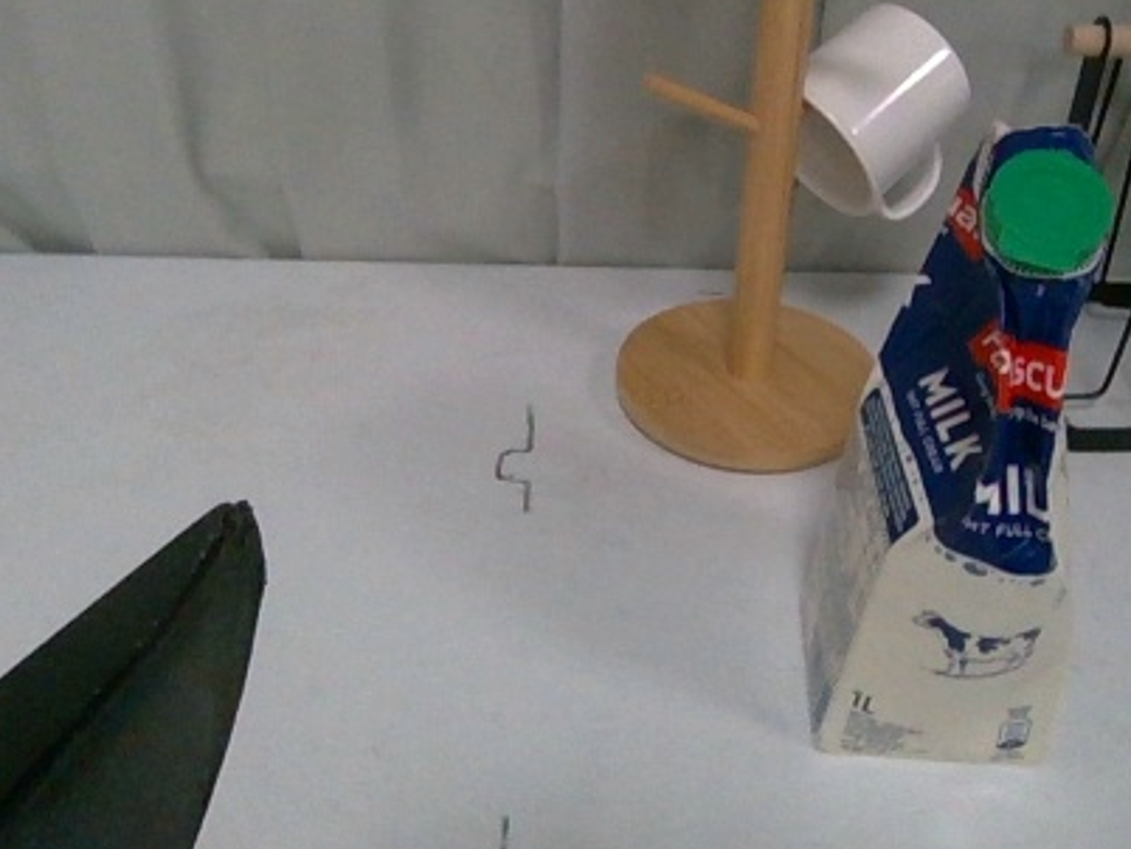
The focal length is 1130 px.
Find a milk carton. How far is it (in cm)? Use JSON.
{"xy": [963, 487], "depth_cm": 30.3}
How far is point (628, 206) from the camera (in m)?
0.604
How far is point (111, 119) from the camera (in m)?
0.572
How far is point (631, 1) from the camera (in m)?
0.522
